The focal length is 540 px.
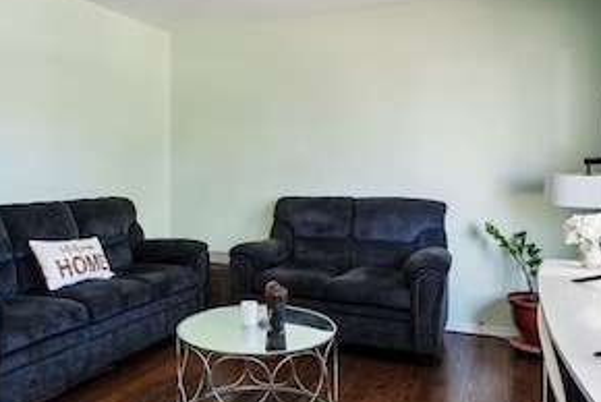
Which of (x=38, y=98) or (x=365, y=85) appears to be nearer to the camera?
(x=38, y=98)

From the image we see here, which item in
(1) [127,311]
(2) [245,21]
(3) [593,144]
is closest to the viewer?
(1) [127,311]

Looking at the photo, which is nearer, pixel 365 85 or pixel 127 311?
pixel 127 311

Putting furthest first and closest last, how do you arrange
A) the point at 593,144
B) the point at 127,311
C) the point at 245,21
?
the point at 245,21, the point at 593,144, the point at 127,311

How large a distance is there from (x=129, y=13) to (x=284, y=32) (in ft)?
4.10

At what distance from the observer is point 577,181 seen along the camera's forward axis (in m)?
2.94

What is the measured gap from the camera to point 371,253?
12.9 feet

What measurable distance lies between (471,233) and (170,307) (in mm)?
2151

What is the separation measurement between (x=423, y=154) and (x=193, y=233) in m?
2.11

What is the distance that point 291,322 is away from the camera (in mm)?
2705

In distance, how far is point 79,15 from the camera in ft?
12.6

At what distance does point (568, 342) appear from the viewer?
1.52m

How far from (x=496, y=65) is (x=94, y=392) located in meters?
3.28

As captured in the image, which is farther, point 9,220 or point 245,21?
point 245,21

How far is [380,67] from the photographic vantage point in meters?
4.12

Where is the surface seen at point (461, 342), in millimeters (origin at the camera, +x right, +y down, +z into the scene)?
(1076, 949, 3774)

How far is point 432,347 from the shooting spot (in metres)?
3.22

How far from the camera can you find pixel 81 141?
154 inches

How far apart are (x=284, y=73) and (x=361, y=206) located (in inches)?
50.8

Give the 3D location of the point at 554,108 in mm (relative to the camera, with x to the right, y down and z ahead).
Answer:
(1707, -633, 3735)

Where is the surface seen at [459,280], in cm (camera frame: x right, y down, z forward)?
(113, 56, 399)

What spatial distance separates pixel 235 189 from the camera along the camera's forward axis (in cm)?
464

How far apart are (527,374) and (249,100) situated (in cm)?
285
